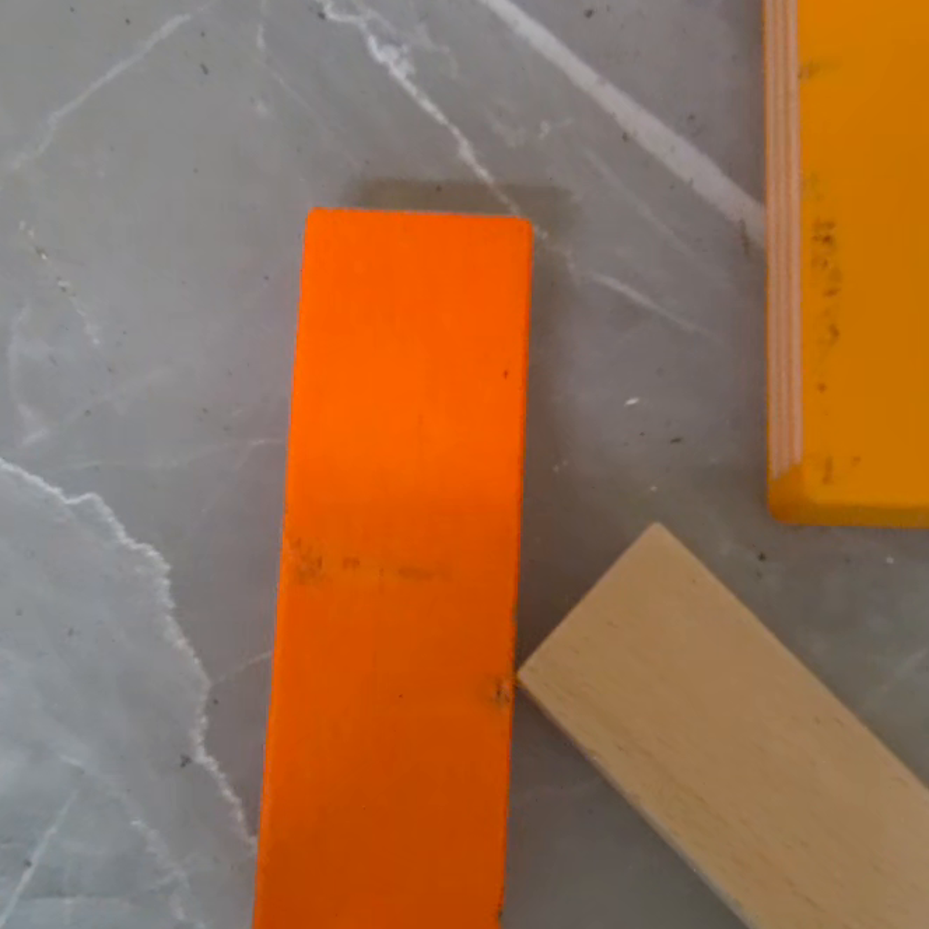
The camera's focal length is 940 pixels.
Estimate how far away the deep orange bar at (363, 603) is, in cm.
11.1
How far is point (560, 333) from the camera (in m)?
0.136
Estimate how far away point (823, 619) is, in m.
0.129
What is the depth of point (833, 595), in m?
0.129
